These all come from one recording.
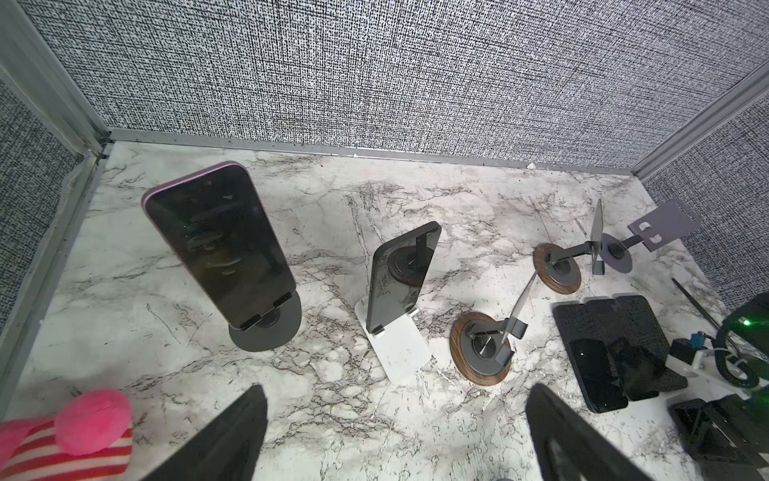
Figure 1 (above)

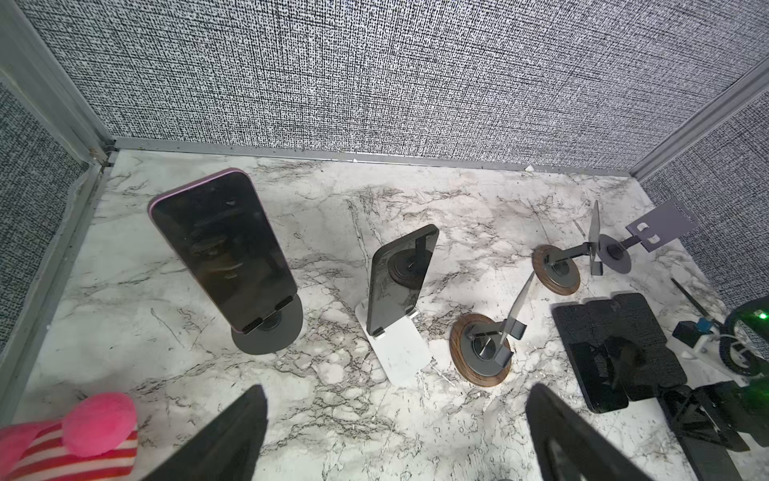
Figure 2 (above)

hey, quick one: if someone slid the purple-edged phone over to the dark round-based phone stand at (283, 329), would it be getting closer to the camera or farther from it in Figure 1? farther
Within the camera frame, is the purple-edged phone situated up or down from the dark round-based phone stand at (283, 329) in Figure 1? up
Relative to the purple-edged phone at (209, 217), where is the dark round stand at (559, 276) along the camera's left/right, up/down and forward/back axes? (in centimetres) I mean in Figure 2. right by 43.8 centimetres, down by 7.0 centimetres, forward by 26.9 centimetres
